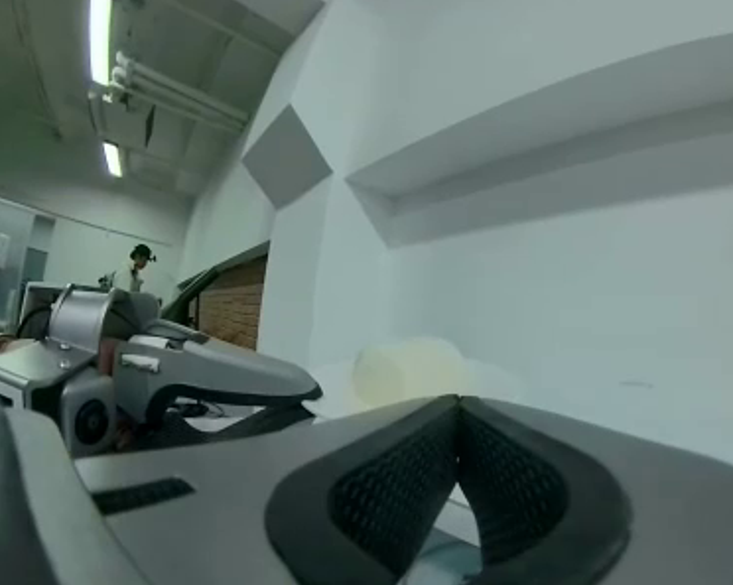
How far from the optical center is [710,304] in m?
0.23

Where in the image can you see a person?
(138,259)

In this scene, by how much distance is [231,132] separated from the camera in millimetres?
2808

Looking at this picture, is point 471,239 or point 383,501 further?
point 471,239

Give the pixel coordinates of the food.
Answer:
[399, 369]

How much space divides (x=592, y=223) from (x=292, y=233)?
0.77 metres

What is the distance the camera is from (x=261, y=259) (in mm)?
1773

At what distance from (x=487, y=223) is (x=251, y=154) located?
77.4 cm

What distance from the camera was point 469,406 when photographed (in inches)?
3.90

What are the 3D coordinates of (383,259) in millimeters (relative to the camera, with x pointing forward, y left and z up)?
(793, -42, 88)

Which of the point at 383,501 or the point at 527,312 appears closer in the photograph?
the point at 383,501

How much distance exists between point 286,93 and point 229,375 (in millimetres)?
813

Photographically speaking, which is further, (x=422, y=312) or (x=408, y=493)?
(x=422, y=312)

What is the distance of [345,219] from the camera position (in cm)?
74.2

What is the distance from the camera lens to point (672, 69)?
0.19 meters

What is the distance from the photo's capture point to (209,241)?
257.2cm

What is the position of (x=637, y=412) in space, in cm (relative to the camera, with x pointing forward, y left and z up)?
(30.6, -37.2, -19.5)

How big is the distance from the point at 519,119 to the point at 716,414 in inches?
22.08

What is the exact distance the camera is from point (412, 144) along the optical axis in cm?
54.7
